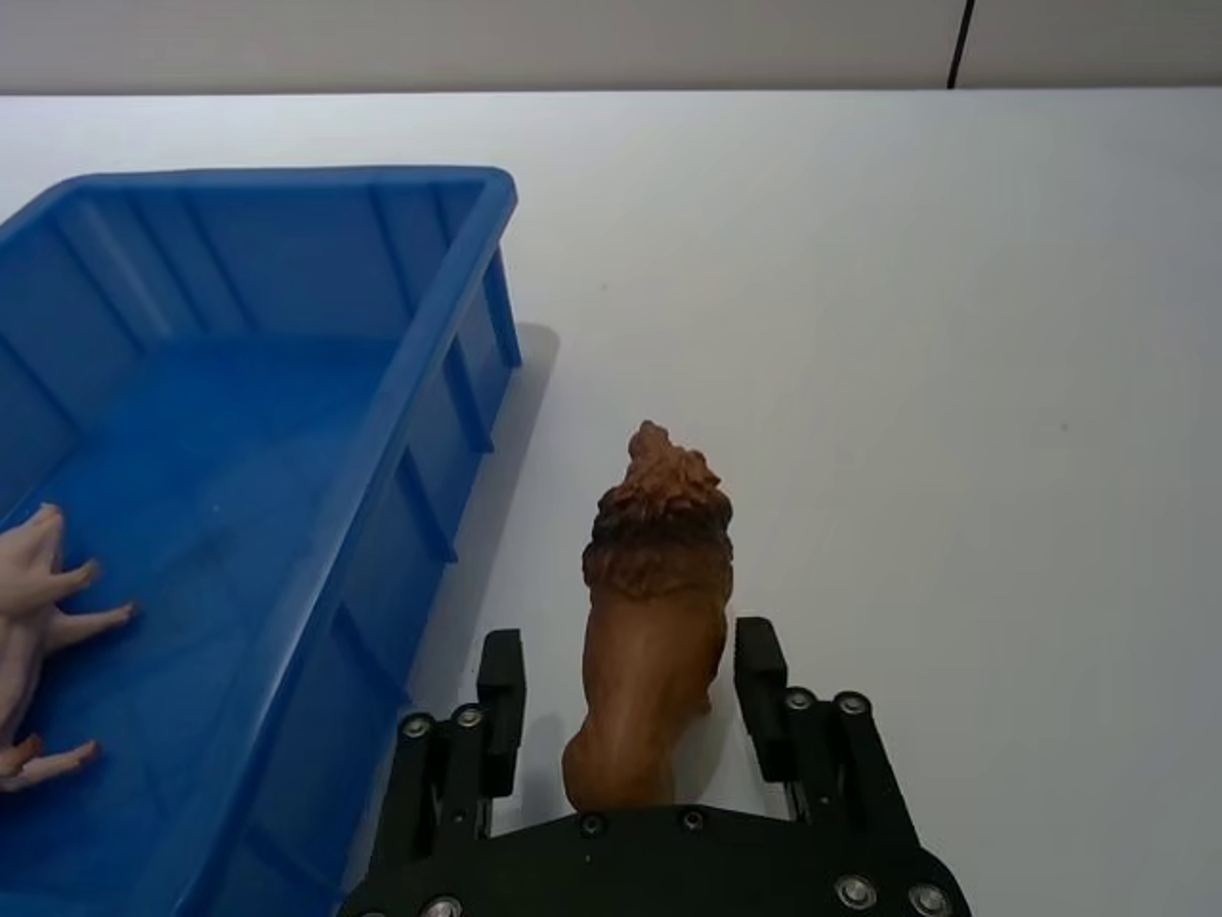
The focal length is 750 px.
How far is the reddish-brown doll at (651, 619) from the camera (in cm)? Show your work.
Actual span ≈ 3.2 cm
Edges: (588, 613), (727, 627)
Span in the image = √((727 − 588)² + (627 − 613)²) = 140 px
Depth = focal length × actual span ÷ span in the image = 750 × 3.2 ÷ 140 = 17.1 cm
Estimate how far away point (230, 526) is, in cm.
25.2
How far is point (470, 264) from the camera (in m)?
0.22
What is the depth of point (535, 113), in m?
0.46
